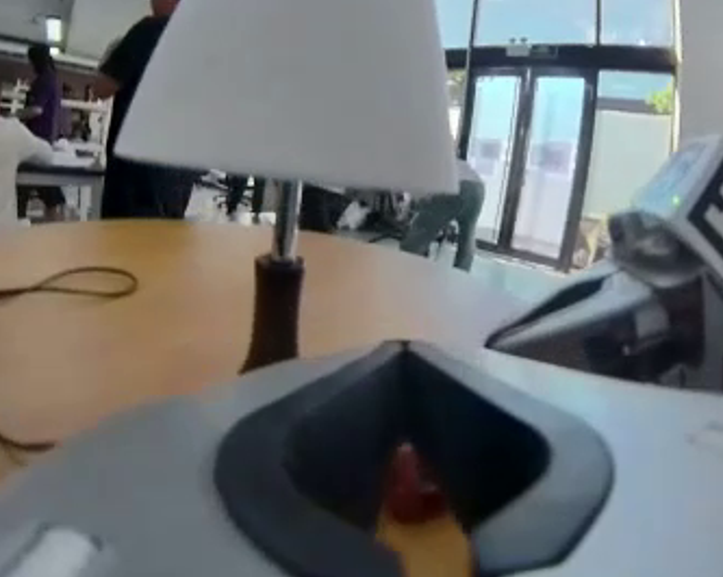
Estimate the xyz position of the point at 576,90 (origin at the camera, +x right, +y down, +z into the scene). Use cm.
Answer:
(224.0, -190.8, 250.1)

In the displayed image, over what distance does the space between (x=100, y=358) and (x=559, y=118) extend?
378.0cm

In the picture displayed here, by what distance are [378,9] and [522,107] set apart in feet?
12.28

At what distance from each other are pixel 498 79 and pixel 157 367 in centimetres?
401.5

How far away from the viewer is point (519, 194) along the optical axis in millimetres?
3180

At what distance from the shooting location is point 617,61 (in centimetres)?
213.4

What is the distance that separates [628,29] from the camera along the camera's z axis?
1932 mm

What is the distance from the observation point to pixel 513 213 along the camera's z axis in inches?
129.11

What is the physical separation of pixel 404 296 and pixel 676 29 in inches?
153.40

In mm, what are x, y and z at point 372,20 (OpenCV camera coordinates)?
(3, -112, 107)

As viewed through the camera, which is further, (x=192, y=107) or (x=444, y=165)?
(x=444, y=165)

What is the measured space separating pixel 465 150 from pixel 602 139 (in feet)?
5.04

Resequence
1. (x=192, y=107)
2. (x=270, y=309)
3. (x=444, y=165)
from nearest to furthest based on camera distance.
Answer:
(x=192, y=107) < (x=444, y=165) < (x=270, y=309)

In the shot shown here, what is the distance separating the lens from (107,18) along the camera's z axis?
2284 mm

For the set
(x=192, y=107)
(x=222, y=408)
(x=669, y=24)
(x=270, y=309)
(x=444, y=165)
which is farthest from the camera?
(x=669, y=24)

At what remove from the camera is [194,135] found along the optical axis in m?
0.10

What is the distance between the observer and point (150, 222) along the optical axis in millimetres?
691

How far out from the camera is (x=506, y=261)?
10.518ft

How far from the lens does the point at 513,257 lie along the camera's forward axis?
3344 millimetres

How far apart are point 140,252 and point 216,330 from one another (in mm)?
287

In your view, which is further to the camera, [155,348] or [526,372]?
[155,348]

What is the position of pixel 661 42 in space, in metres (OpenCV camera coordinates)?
(2.961, -2.148, 1.793)

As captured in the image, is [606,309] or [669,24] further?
[669,24]
